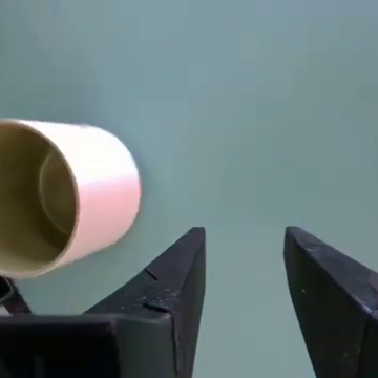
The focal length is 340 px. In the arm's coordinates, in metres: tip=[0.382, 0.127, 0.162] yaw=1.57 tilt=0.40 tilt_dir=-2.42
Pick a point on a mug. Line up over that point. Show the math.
Mug: pixel (44, 199)
Spot straight below the gripper: (293, 201)
Gap right in the image ~ -0.204 m
Gap up in the image ~ -0.001 m
Image right, in the arm's axes = (cos(yaw), sin(yaw)) = (cos(1.57), sin(1.57)) = (0.001, 1.000)
Image up, in the arm's axes = (-sin(yaw), cos(yaw)) = (-1.000, 0.001)
Move = gap right * image right + gap up * image up = -0.204 * (0.001, 1.000) + (-0.001) * (-1.000, 0.001) = (0.001, -0.204) m
Target = tip + move = (0.382, 0.127) + (0.001, -0.204) = (0.383, -0.077) m
Distance to move = sqrt(0.001**2 + (-0.204)**2) = 0.204 m
Lined up before the move (within 0.02 m)? 0.204 >= 0.02, so no
